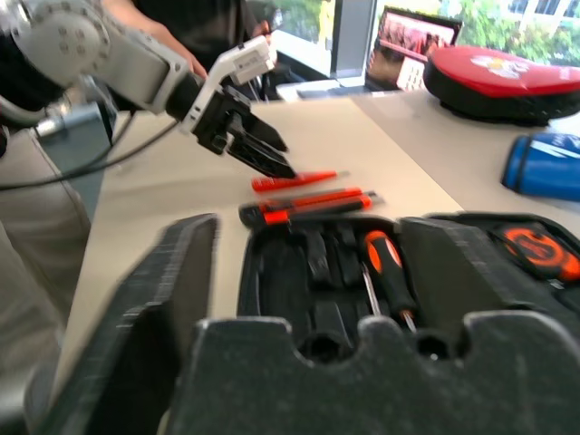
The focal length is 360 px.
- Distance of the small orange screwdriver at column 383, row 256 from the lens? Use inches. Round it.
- 11 in
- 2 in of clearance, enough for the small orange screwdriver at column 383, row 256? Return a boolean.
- True
